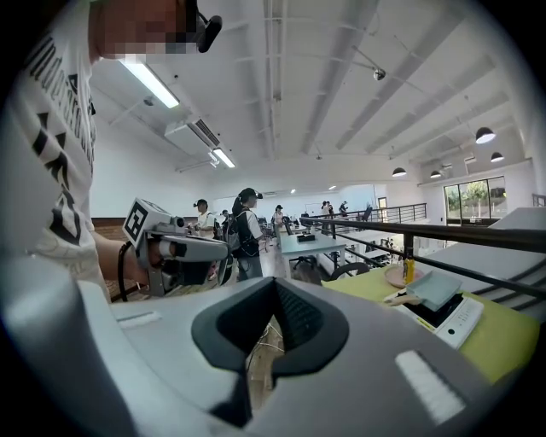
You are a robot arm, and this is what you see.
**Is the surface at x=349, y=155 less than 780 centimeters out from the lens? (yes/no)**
Yes

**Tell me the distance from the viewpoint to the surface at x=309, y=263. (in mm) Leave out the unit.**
2913

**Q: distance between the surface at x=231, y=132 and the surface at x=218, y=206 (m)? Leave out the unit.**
2.853

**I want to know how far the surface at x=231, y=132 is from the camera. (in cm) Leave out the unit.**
300.9

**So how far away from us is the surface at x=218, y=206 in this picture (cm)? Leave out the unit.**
488.5

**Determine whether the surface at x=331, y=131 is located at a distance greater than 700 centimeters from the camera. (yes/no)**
No

